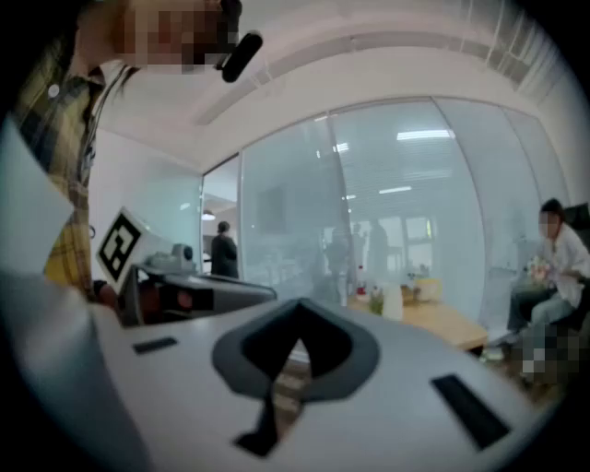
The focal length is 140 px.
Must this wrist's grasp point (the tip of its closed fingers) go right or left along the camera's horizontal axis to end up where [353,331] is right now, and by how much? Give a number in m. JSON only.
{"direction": "right", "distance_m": 0.034}

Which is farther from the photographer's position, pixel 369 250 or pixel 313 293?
pixel 313 293

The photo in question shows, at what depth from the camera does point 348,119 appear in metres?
1.02

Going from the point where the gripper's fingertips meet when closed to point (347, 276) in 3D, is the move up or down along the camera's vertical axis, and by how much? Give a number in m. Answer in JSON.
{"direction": "down", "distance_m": 0.264}

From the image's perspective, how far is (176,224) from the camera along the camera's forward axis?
165.1 cm

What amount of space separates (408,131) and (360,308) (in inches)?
53.72

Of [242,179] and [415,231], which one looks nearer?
[415,231]

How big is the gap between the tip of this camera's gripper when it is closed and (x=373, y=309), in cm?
70.4

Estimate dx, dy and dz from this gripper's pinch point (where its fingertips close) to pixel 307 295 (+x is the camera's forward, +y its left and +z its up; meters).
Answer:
(0.983, -0.093, -0.462)

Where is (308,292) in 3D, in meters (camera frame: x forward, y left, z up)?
(1.087, -0.094, -0.489)

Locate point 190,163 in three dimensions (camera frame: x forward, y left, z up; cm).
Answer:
(185.4, 178.6, 116.6)

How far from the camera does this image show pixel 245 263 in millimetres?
1403

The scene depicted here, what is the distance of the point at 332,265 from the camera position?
102.3 centimetres

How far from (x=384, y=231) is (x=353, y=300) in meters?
0.51

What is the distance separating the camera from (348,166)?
1012 millimetres

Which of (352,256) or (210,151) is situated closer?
(352,256)

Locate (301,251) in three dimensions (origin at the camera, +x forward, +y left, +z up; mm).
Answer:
(1139, -41, -149)

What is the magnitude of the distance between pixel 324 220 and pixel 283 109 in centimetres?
141.3

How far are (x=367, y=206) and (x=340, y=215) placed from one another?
0.21 m

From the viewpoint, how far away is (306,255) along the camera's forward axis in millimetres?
1118

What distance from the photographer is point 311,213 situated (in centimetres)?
112.7

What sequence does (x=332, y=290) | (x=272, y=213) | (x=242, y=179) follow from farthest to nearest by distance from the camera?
1. (x=242, y=179)
2. (x=272, y=213)
3. (x=332, y=290)

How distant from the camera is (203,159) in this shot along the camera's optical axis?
1895mm

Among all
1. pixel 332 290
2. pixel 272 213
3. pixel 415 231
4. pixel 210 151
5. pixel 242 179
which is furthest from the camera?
pixel 210 151

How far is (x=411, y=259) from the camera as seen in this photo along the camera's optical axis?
780mm

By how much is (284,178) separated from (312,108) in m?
0.83

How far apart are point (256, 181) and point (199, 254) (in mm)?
1465
